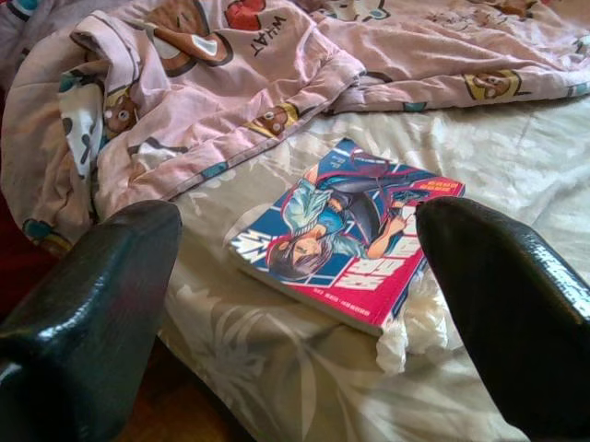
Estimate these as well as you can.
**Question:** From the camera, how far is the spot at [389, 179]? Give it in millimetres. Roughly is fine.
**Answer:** 398

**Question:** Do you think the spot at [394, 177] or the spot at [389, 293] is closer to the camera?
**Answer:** spot at [389, 293]

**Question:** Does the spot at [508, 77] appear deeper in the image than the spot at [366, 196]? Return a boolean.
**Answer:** true

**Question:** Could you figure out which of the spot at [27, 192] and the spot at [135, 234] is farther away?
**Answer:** spot at [27, 192]

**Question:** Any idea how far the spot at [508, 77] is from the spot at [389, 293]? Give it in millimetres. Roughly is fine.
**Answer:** 407

